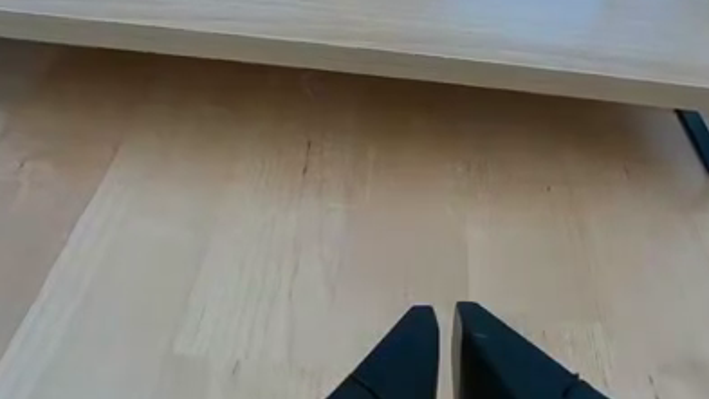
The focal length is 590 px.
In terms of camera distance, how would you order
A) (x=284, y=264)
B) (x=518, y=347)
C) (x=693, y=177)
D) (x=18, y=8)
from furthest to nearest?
(x=693, y=177) → (x=18, y=8) → (x=284, y=264) → (x=518, y=347)

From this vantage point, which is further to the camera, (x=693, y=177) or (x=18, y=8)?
(x=693, y=177)

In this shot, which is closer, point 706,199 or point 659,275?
point 659,275

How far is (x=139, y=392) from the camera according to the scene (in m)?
0.168

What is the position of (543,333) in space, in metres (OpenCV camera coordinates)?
(0.064, 0.045, 0.191)

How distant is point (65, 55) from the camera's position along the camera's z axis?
0.909 ft

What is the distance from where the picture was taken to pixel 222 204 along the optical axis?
0.725 feet

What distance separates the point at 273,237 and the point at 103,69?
12.6 cm

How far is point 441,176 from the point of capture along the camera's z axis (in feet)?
0.789

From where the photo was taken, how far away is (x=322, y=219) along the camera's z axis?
0.720ft

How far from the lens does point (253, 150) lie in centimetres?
24.2

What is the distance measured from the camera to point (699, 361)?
0.612ft

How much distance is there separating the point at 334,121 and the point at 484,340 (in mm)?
184

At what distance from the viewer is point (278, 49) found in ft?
0.735

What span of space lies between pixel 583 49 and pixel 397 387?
8.02 inches

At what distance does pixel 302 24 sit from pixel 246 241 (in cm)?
8.7

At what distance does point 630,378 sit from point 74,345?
17.4 centimetres

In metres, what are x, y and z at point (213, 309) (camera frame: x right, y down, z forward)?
(-0.045, 0.036, 0.189)

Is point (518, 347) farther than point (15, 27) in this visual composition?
No

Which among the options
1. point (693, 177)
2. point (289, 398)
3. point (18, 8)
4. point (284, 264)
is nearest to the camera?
point (289, 398)

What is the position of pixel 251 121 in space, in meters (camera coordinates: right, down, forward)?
(-0.043, -0.033, 0.255)

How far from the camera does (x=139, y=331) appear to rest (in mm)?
182

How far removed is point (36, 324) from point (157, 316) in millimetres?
35
